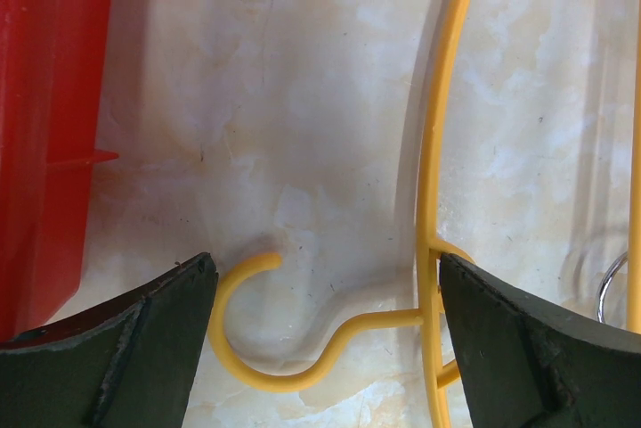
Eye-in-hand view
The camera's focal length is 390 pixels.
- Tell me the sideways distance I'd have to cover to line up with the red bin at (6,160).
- 59 millimeters to the left or so.
